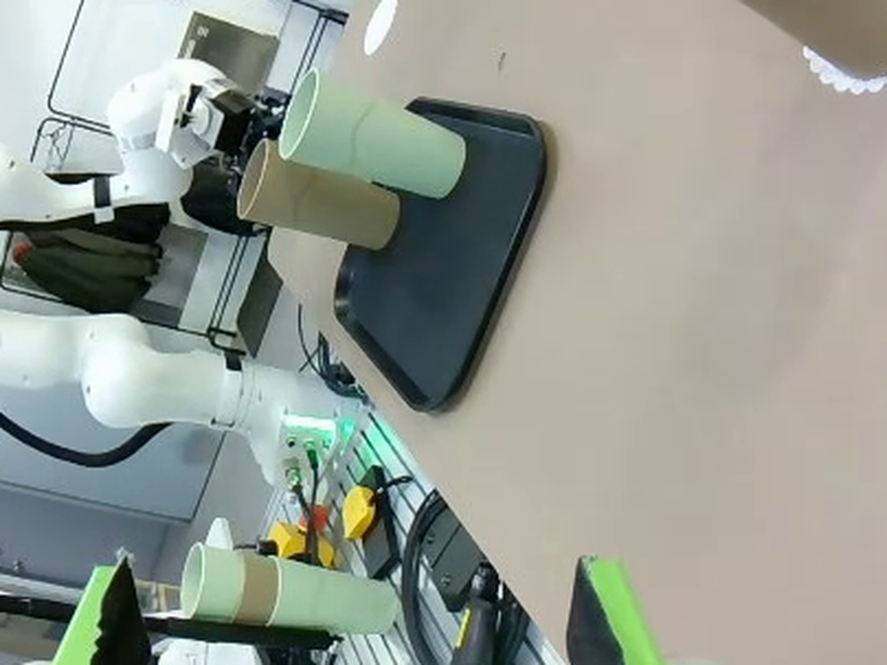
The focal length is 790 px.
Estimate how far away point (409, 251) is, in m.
0.79
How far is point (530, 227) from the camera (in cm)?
60.1
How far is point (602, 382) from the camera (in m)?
0.48
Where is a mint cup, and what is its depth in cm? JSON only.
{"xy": [339, 128], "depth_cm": 66.5}
